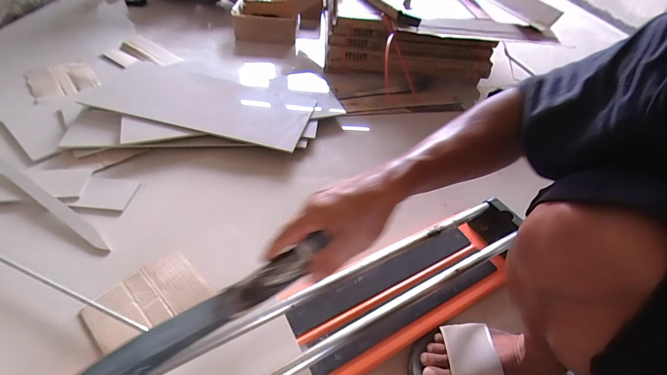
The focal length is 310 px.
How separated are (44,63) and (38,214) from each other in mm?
788

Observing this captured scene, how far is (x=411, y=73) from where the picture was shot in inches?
44.93

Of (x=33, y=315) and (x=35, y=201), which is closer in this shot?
(x=33, y=315)

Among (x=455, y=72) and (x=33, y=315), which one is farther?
(x=455, y=72)

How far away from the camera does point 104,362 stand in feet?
0.851

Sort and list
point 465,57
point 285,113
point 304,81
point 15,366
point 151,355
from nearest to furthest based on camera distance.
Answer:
point 151,355 → point 15,366 → point 285,113 → point 304,81 → point 465,57

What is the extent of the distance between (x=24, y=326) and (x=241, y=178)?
1.472 feet

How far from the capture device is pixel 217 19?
1.744 m

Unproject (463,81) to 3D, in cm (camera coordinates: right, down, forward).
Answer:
(48.3, -39.3, 115.1)

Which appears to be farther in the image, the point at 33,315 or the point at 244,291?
the point at 33,315

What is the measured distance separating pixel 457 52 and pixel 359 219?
1104mm

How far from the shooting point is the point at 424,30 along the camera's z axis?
102.3 cm

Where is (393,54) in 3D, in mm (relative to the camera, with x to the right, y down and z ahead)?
(222, -493, 1147)

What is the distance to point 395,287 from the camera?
0.560 meters

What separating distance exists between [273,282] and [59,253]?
1.717 ft

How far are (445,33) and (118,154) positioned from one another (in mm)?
1050

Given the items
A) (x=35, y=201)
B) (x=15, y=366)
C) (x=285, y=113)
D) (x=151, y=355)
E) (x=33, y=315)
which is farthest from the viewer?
(x=285, y=113)

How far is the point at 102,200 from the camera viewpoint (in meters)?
0.675

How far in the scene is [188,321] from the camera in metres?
0.278

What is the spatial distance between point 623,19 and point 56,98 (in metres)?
2.751

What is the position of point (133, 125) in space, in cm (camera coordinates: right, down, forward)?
(-52.0, -16.2, 80.2)

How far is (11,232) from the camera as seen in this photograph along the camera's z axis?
59.1 centimetres

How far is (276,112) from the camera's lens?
0.869 meters
